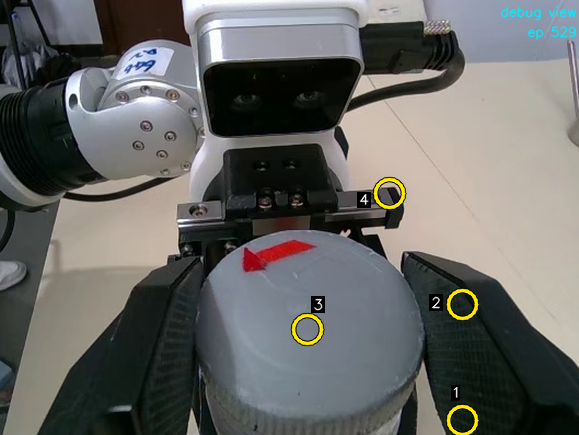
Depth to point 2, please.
7.6 cm
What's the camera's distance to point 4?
14.8 cm
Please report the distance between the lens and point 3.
8.5 cm
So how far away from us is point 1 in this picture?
7.5 cm
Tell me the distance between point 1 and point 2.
2.0 cm
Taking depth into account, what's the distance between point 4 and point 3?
7.6 cm
